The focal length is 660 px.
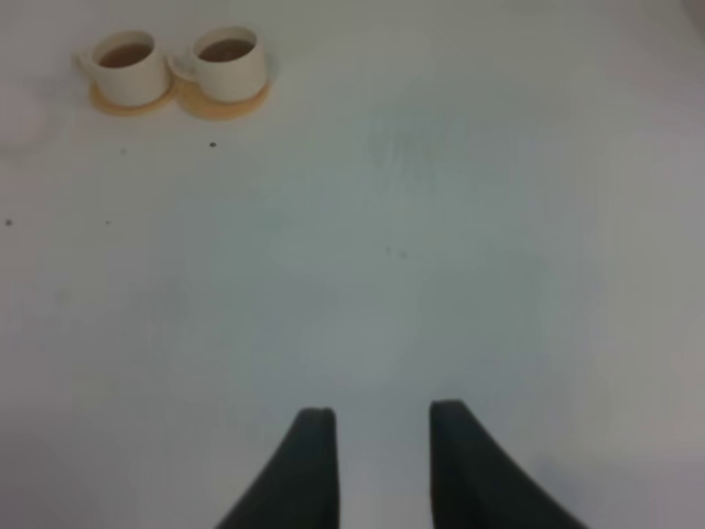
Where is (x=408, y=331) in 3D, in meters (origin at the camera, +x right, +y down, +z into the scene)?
(0.035, 0.037, 0.395)

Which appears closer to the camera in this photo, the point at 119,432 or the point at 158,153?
the point at 119,432

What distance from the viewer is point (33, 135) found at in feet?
1.705

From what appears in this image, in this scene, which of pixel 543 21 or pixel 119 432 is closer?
pixel 119 432

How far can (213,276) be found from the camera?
0.428 metres

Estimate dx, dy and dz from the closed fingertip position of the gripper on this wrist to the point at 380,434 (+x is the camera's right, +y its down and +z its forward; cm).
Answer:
(1.2, 5.8, 23.6)

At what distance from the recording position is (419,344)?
389mm

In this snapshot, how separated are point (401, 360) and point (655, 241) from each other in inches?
7.29

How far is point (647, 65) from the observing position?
538 mm

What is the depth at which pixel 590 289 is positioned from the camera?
407 mm

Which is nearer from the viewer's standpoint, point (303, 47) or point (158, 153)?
point (158, 153)

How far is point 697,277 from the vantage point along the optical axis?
0.409 meters

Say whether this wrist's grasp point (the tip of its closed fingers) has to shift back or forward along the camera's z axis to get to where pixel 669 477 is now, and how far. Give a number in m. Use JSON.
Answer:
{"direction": "back", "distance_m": 0.019}

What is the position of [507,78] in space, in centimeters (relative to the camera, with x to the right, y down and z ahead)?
(12.6, -15.2, 53.6)

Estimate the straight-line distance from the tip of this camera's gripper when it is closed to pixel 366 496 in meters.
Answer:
0.232

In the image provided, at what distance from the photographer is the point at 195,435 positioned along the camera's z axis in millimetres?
361

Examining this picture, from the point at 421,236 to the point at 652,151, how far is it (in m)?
0.183

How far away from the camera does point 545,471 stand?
33.9 cm

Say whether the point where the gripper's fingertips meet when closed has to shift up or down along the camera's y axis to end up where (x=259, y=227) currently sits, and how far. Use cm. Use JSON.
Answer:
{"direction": "up", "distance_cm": 5.9}

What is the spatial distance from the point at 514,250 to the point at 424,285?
0.213 ft

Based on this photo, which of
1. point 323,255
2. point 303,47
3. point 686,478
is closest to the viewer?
point 686,478

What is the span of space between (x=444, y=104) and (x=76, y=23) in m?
0.350

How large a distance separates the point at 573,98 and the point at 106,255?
36.3cm

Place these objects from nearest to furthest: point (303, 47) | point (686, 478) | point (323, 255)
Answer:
point (686, 478) < point (323, 255) < point (303, 47)

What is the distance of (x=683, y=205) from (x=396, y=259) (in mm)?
195

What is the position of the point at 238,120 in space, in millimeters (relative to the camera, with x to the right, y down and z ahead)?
(-87, -116, 519)

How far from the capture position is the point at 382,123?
1.673ft
